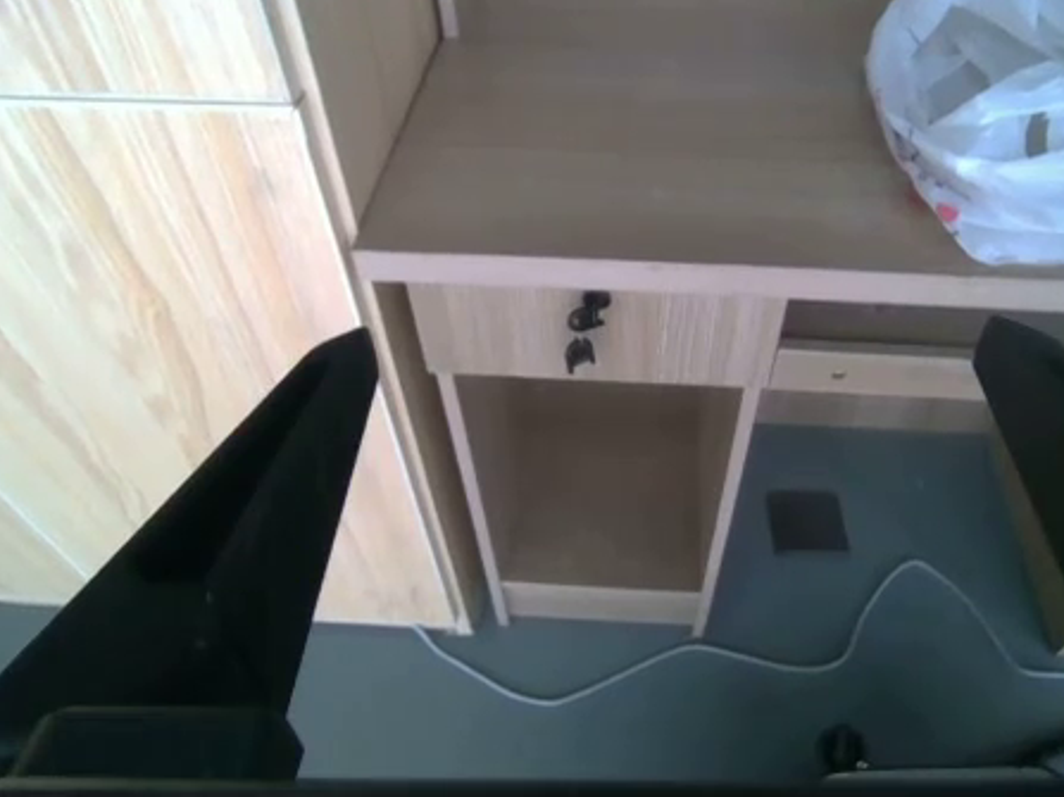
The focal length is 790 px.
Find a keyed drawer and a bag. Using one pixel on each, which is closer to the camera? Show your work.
Keyed drawer: pixel (634, 336), depth ≈ 60.2 cm
Bag: pixel (1031, 93), depth ≈ 48.1 cm
Compare the depths: 48.1 < 60.2
Closer to the camera: bag
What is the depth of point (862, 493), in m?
1.16
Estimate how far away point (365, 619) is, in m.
0.95
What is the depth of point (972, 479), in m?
1.18
